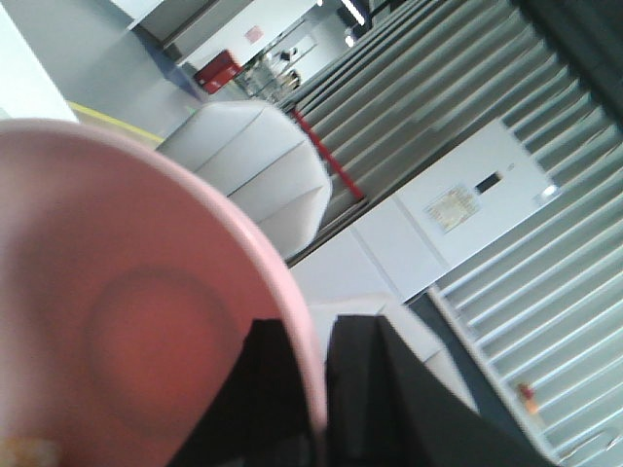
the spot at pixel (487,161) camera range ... 2.90m
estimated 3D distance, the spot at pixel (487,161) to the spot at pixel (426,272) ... 0.76m
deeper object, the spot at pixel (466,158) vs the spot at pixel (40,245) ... the spot at pixel (466,158)
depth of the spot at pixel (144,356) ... 0.15m
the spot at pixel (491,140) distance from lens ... 2.91m
